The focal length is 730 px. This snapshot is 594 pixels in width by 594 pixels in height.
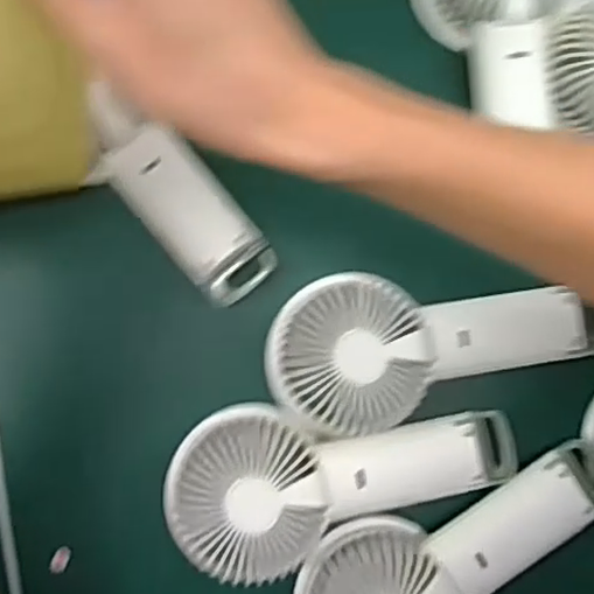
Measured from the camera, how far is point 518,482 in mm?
399

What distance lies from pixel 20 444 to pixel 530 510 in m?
0.283

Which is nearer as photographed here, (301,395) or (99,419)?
(301,395)

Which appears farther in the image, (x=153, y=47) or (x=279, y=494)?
(x=279, y=494)

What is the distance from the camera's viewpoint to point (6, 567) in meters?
0.406

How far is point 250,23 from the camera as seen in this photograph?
0.245 metres

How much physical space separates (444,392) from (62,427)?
0.225m

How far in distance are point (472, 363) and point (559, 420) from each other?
73 mm

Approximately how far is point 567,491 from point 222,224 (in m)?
0.231

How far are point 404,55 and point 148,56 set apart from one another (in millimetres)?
246

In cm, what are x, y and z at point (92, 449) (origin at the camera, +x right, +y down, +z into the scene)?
(-12.3, 9.1, 44.1)

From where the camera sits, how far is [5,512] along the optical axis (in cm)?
40.8

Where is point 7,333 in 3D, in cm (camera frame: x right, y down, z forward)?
(-17.0, 2.1, 42.7)

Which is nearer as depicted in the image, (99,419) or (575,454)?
(575,454)

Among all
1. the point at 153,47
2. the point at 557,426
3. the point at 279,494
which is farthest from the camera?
the point at 557,426

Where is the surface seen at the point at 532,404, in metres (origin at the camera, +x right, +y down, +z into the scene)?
(0.134, 0.061, 0.425)

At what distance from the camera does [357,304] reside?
1.272 ft

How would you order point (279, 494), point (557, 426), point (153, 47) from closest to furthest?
point (153, 47), point (279, 494), point (557, 426)

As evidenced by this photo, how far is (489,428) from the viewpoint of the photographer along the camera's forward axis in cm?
40.8

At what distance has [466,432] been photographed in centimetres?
39.9

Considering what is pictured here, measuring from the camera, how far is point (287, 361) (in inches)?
15.82

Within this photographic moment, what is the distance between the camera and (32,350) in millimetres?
437

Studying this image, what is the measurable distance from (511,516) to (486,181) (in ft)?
0.679
